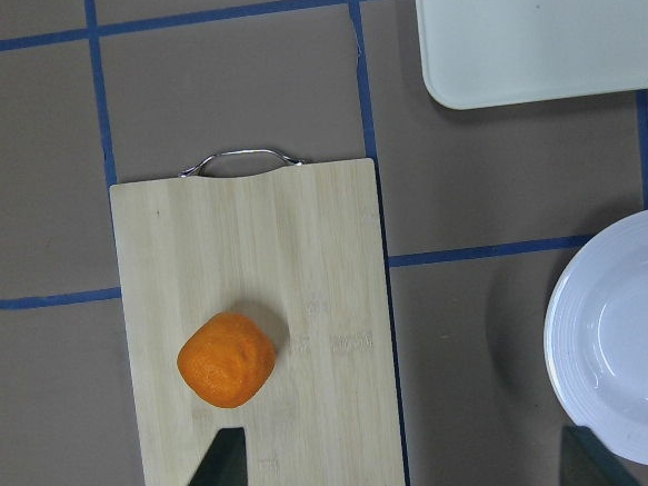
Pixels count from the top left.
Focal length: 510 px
Looking at this photo, what's the depth of the orange at column 227, row 359? Answer in a sentence. -> From the viewpoint of this photo, the orange at column 227, row 359 is 41.0cm away.
Estimate the left/right move needed to align the gripper with the orange at column 227, row 359. Answer in a sentence. -> Seen from the wrist camera, the orange at column 227, row 359 is offset from the fingertips by 11.7cm left.
